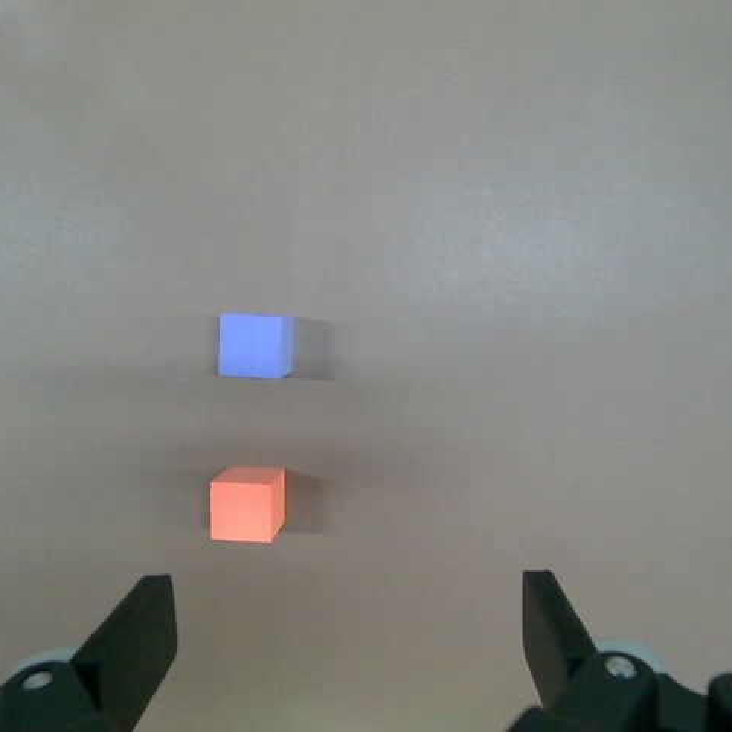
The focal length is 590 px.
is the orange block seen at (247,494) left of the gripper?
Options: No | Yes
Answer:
Yes
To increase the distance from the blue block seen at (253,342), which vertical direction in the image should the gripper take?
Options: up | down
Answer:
down
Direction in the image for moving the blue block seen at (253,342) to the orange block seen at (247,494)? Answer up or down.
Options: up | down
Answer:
down
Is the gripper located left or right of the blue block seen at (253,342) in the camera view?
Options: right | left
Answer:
right
